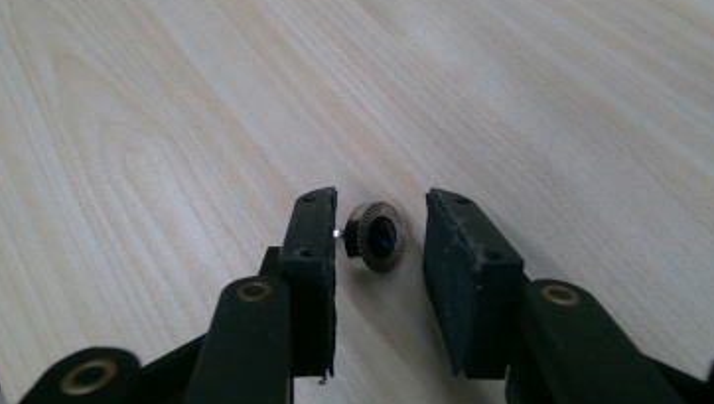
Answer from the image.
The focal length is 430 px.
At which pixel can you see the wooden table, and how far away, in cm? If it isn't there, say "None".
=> (121, 103), 14.2 centimetres
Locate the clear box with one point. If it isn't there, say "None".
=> None
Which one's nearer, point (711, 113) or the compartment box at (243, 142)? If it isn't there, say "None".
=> None
